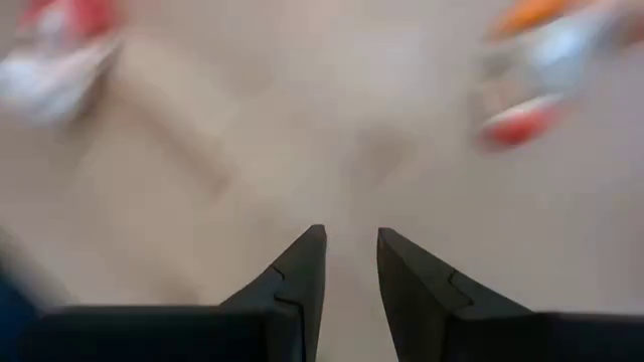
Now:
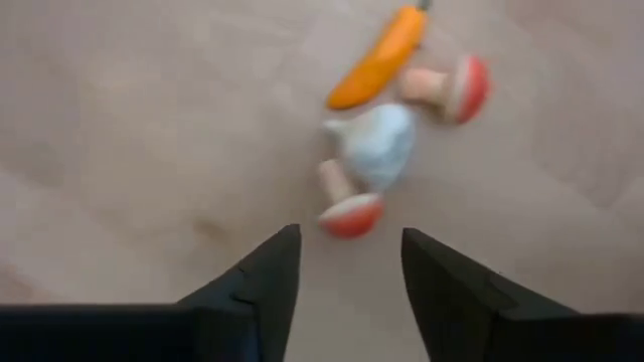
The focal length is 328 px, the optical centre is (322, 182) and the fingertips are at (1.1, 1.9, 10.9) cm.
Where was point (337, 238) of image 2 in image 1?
[497, 146]
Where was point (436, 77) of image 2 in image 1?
out of view
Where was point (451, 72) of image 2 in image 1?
out of view
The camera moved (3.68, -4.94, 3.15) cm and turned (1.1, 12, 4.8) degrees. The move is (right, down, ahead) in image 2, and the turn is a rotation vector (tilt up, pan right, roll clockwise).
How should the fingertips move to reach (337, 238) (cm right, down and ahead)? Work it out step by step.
In image 1: (497, 146)
Lens distortion: small
With the camera's turn undone = (497, 146) rotated by (-1.1, -12, -4.8) degrees = (413, 144)
Disparity in y = 144 − 238 = -94 px
Pixels from centre = 144 − 182 = -38 px
Depth = (focal length × move down − pixels from centre × move ahead) / disparity = (328 × (-4.94) − (-38) × 3.15) / (-94) = (-1620.32 − (-119.7)) / (-94) = -1500.62 / (-94) = 16.0 cm
Right of the camera = (x − centre x) × depth / focal length = (337 − 322) × 16.0 / 328 = 0.7 cm
Down from the camera = (y − centre y) × depth / focal length = (238 − 182) × 16.0 / 328 = 2.7 cm
Offset = (right, down, depth) − fingertips = (0.7, 2.7, 16.0) − (1.1, 1.9, 10.9) = (-0.4, 0.8, 5.1) cm
Between the fingers? no
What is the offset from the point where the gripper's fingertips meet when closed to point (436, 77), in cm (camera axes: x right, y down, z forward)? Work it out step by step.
In image 1: out of view, so can't triangulate
Estimated depth ≈ 13.8 cm
Right of the camera = (x − centre x) × depth / focal length = (436 − 322) × 13.8 / 328 = 4.8 cm
Down from the camera = (y − centre y) × depth / focal length = (77 − 182) × 13.8 / 328 = -4.4 cm
Offset = (right, down, depth) − fingertips = (4.8, -4.4, 13.8) − (1.1, 1.9, 10.9) = (3.7, -6.3, 2.9) cm
Between the fingers? no
